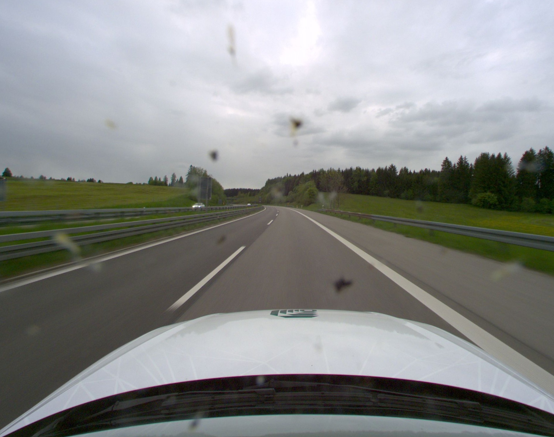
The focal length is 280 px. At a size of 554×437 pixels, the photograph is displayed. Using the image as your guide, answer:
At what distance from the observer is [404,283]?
522 cm

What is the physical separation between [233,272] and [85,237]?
5595 millimetres

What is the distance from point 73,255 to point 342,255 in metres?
7.70

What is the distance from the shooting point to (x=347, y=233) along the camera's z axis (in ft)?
45.7

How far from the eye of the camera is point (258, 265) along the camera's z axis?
721 cm

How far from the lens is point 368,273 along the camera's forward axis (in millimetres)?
6088

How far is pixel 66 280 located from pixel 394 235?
12114mm

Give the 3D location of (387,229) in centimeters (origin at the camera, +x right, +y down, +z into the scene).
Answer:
(622, 57, 1576)

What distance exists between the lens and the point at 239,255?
8786 millimetres

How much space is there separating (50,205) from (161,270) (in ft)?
193

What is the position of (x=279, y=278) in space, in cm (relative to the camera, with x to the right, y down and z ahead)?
(6, 120, 583)

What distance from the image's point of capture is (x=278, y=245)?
34.3 ft

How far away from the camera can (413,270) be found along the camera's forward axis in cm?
617

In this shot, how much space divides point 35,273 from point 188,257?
3.49m

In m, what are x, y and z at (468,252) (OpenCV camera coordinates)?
(5.76, 1.01, 8.34)

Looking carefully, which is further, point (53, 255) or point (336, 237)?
point (336, 237)

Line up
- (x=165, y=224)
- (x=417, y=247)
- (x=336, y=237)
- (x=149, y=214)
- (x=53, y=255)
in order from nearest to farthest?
1. (x=53, y=255)
2. (x=417, y=247)
3. (x=336, y=237)
4. (x=165, y=224)
5. (x=149, y=214)

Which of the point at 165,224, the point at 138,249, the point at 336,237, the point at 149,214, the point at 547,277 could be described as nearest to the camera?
the point at 547,277

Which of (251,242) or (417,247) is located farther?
(251,242)

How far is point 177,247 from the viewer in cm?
1100

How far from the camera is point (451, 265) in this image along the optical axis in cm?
656

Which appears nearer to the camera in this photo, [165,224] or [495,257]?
[495,257]

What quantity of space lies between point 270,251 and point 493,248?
6481 millimetres
